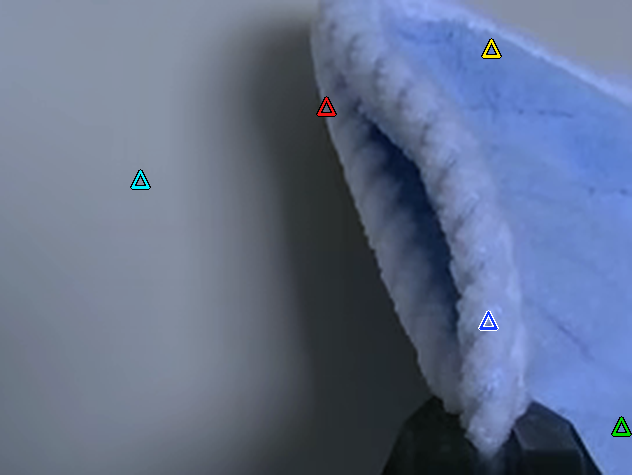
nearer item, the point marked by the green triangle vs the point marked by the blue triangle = point marked by the blue triangle
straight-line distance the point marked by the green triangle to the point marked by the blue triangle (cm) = 3.7
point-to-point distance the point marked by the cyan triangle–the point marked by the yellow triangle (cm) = 5.5
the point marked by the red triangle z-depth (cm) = 12.8
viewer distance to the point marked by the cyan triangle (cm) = 13.3
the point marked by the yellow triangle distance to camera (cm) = 13.9
